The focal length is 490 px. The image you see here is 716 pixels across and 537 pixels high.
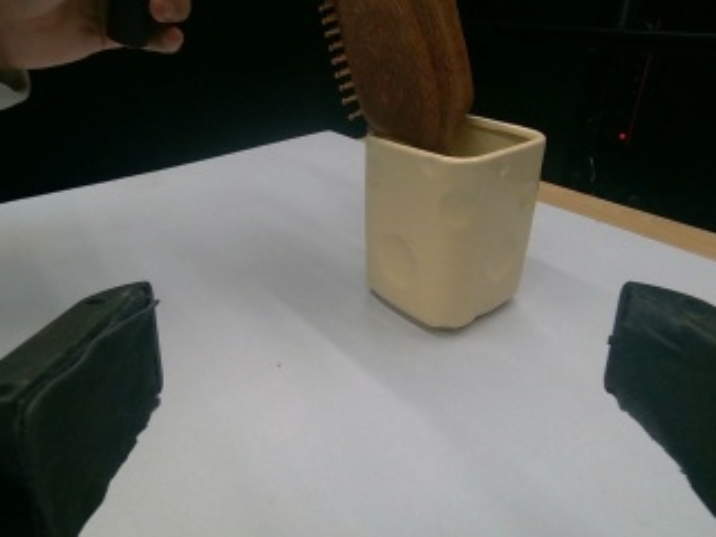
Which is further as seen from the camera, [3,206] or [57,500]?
[3,206]

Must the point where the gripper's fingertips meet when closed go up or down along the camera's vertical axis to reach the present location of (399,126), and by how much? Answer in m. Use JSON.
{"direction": "up", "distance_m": 0.084}

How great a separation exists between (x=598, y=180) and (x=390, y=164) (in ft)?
5.738

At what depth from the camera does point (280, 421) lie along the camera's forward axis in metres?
0.238

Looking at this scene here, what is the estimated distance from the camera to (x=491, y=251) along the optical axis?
0.274m

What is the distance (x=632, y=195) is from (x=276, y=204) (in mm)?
1692

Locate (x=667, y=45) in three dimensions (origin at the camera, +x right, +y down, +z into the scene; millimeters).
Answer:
(633, -456, 1009)

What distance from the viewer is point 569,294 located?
33.2 centimetres

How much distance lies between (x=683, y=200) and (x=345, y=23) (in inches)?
64.85

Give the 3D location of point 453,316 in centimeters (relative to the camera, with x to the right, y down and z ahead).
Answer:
(5.5, 2.8, 28.5)

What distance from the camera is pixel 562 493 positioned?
204mm

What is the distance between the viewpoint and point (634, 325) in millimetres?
86

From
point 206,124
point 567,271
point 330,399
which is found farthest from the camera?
point 206,124

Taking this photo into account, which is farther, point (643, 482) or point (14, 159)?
point (14, 159)

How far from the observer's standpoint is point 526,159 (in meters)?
0.263

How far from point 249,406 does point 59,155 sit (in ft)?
1.872

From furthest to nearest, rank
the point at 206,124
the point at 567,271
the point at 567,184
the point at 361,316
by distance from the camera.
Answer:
the point at 567,184, the point at 206,124, the point at 567,271, the point at 361,316

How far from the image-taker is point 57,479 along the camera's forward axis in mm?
60

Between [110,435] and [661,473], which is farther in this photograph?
[661,473]

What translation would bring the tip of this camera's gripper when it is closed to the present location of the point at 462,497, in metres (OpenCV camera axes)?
(0.038, 0.089, 0.090)

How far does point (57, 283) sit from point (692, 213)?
171.6cm

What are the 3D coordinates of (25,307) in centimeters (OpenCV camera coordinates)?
(-22.7, 2.7, 32.2)

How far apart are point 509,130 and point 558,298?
0.382ft

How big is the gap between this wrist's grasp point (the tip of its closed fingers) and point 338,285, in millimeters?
232

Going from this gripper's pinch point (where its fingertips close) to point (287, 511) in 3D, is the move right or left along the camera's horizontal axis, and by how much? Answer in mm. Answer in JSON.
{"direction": "left", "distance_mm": 34}

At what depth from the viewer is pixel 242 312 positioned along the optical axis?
0.318m

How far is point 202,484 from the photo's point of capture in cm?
20.8
